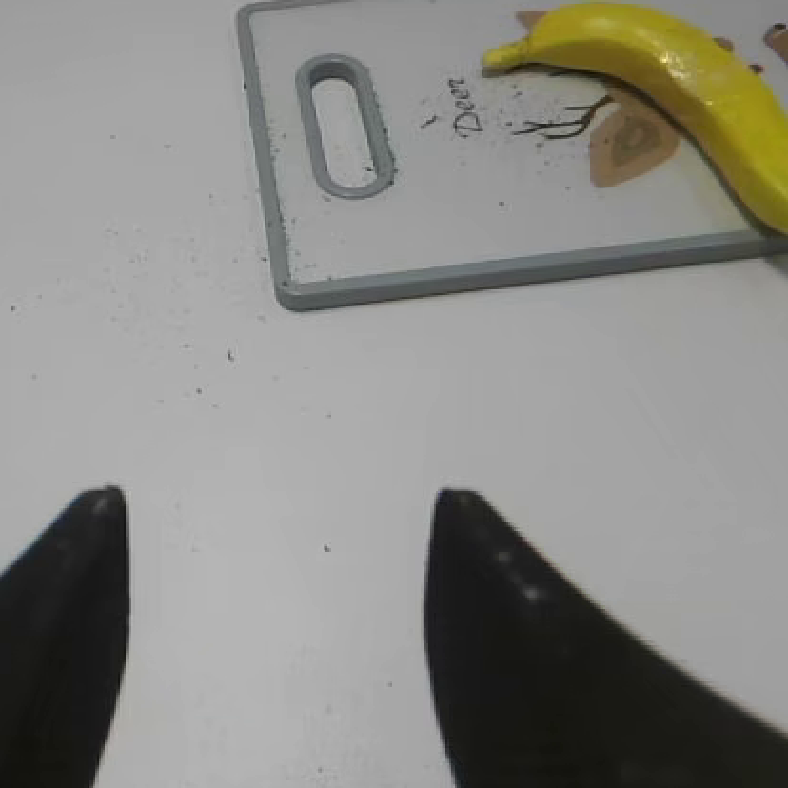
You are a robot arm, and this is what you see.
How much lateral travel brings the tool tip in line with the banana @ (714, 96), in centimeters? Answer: 20.8 centimeters to the right.
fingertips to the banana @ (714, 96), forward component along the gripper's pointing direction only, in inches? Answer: 13.7 inches.
